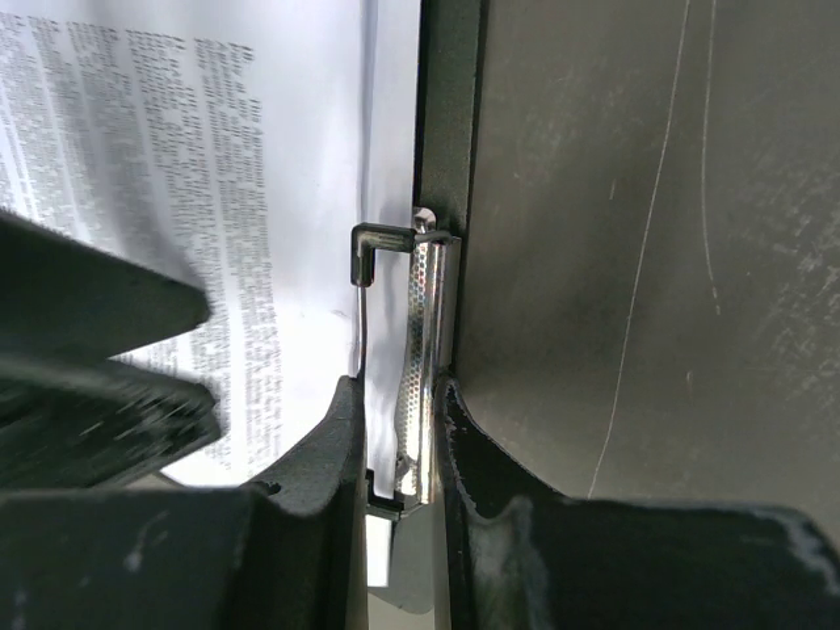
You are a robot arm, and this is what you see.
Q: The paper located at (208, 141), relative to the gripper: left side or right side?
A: My answer: left.
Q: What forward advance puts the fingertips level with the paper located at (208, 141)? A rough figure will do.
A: 6cm along the approach axis.
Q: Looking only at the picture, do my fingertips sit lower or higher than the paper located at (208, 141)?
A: In the picture, the fingertips appear lower than the paper located at (208, 141).
